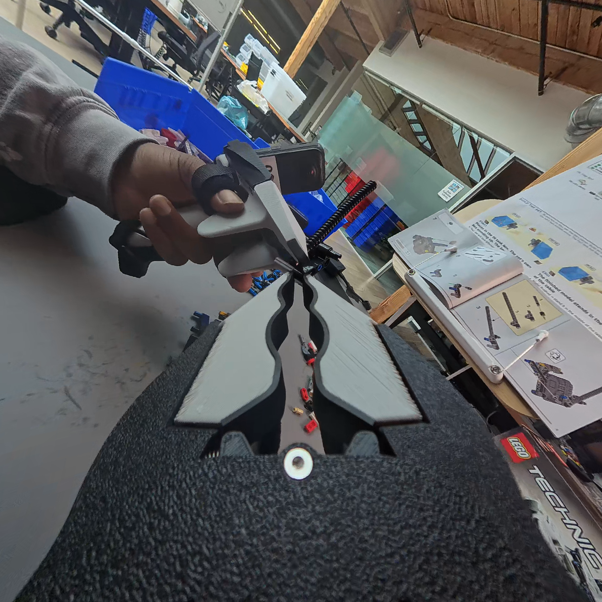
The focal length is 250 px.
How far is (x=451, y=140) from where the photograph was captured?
12.909 feet

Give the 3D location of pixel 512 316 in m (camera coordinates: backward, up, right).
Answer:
(-0.374, -0.023, 0.314)

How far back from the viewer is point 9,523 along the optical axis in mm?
120

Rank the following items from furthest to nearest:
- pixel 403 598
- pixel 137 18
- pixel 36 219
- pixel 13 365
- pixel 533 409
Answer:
pixel 137 18 → pixel 533 409 → pixel 36 219 → pixel 13 365 → pixel 403 598

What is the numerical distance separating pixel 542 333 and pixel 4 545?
20.80 inches

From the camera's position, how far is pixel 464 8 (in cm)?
372.1

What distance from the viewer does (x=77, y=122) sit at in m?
0.182

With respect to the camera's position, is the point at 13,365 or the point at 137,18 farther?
the point at 137,18

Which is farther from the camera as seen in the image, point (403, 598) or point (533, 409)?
point (533, 409)

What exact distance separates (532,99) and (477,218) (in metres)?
4.537

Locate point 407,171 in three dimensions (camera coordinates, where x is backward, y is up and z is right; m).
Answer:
(-4.288, 2.191, 1.813)

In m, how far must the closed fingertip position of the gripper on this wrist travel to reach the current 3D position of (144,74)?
0.468

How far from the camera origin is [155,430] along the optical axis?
6.1 cm

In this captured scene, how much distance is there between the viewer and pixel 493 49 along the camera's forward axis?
3.617 m

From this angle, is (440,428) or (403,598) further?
(440,428)

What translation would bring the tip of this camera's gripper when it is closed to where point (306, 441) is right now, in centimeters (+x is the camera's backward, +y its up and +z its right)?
(-11.2, -16.2, 0.6)

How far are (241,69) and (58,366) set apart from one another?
571.1 centimetres

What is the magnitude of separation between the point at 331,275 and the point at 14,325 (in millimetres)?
579

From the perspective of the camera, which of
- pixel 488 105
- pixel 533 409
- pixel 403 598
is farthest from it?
pixel 488 105

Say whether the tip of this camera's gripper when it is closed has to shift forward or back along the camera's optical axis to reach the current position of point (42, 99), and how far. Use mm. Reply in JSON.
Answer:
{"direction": "forward", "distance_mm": 19}

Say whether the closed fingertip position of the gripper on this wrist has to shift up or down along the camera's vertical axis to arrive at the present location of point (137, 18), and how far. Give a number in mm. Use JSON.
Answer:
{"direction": "up", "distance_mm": 2188}

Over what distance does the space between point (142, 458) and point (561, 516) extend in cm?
43.9

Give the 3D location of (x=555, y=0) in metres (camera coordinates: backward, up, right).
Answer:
(-2.692, 3.200, 2.708)

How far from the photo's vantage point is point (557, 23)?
2913 mm

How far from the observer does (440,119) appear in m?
4.108

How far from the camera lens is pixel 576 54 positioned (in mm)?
3009

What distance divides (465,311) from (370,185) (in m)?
0.324
